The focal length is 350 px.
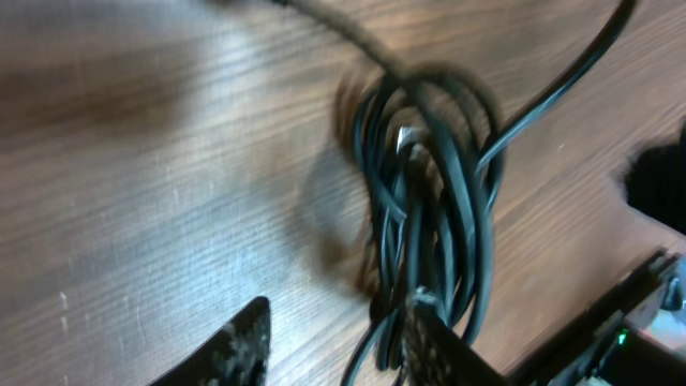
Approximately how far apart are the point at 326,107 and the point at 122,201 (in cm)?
8.4

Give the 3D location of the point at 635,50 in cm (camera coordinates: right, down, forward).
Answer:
(20.1, -9.9, 23.9)

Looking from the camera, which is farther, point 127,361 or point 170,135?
point 127,361

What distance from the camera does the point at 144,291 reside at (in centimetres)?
13.8

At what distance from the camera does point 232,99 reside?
5.00 inches

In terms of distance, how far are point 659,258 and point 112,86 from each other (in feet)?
1.821

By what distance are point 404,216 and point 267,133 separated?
0.249 ft

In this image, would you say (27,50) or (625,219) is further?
(625,219)

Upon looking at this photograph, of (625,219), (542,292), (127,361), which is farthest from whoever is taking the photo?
(625,219)

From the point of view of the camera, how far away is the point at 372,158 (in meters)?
0.162

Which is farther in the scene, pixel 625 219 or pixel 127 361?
pixel 625 219

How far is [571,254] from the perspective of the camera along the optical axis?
309 mm

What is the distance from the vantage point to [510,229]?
0.248 metres

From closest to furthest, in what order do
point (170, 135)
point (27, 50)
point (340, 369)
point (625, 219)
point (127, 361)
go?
point (27, 50) → point (170, 135) → point (127, 361) → point (340, 369) → point (625, 219)

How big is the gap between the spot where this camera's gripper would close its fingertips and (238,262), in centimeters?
7.4

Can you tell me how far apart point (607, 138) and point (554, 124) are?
74 mm

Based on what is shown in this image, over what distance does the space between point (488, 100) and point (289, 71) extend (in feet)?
0.373

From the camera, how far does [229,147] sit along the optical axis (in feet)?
0.438

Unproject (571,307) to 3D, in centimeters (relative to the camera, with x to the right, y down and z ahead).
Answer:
(23.4, 11.7, 35.5)

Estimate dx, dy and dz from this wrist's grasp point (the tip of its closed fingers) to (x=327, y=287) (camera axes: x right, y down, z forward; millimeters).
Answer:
(-8, 16, 89)

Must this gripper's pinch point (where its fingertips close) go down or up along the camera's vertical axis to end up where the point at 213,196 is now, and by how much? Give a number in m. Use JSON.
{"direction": "up", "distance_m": 0.032}

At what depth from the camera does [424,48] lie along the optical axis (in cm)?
15.9

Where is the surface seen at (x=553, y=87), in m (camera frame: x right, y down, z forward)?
(0.128, -0.065, 0.211)

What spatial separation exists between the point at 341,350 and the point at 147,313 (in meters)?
0.113

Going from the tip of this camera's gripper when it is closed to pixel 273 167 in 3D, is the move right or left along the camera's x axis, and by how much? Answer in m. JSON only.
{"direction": "left", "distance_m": 0.028}

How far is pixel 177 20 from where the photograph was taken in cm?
11.0

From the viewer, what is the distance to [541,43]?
0.634 ft
